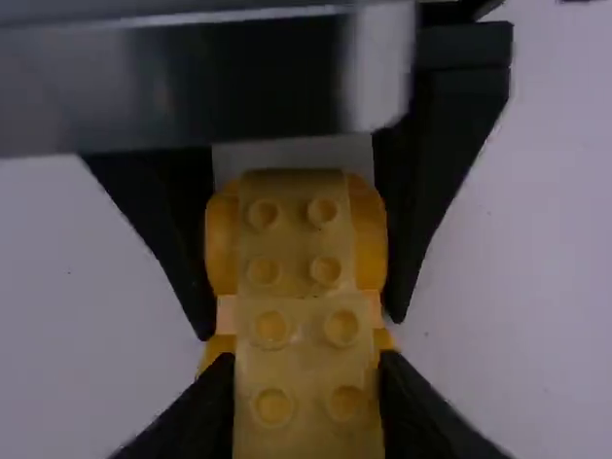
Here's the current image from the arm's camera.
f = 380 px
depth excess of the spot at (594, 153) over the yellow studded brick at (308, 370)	0.080 m
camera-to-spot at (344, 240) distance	0.093 m
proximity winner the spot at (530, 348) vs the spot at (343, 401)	The spot at (343, 401)
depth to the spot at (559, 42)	0.185 m
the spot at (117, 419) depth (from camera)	0.125 m
